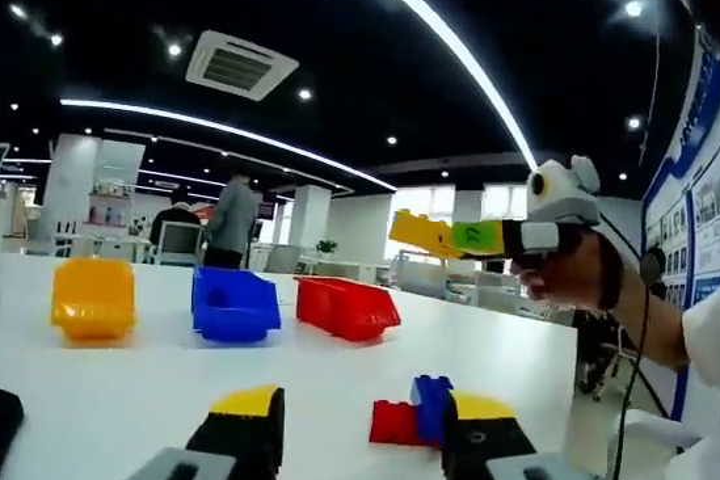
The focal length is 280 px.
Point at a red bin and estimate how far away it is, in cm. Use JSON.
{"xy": [353, 311], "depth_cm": 41.0}
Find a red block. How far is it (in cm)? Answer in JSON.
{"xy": [394, 419], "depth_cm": 18.3}
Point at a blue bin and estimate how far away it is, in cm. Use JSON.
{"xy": [224, 320], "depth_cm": 31.4}
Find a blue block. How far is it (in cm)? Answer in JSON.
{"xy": [432, 392], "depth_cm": 18.6}
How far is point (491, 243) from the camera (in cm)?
18.8
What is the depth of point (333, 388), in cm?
25.6
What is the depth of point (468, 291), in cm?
225.2
